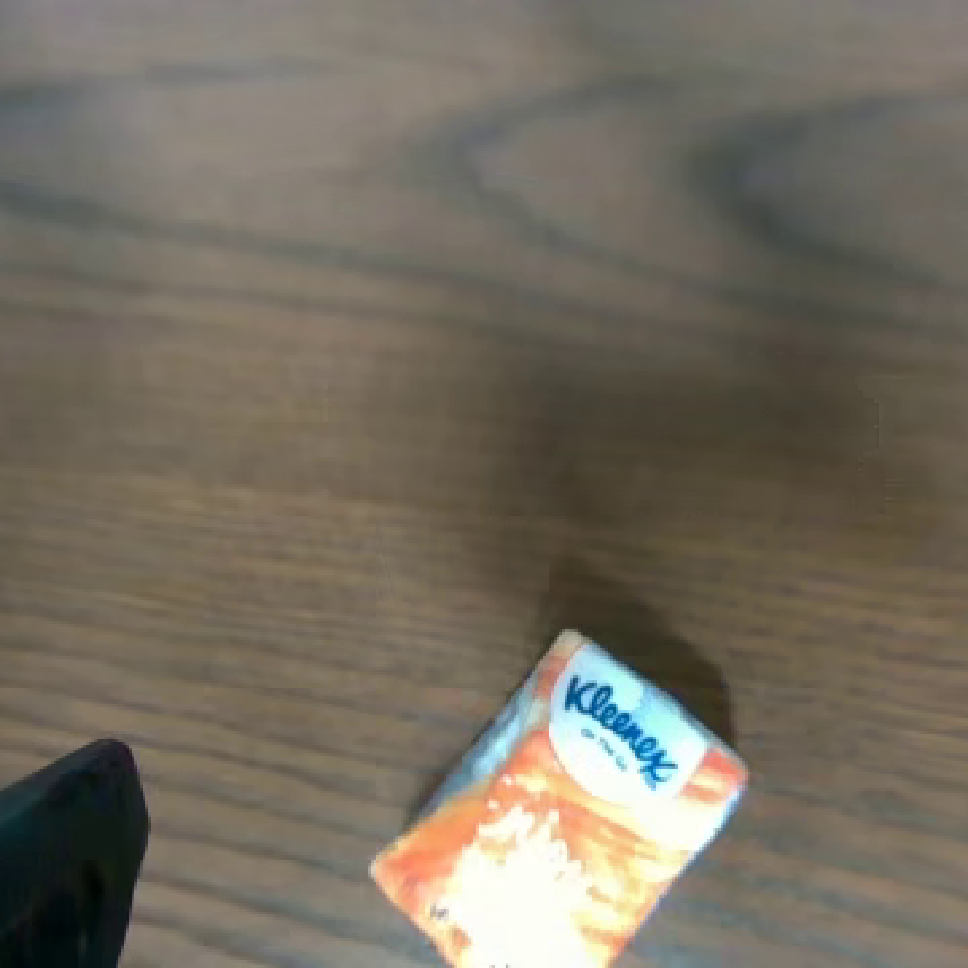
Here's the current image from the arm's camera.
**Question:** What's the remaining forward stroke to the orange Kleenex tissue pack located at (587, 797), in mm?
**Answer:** 70

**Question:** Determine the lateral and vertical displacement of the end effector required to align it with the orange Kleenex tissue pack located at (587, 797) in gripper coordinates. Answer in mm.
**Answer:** right: 8 and down: 72

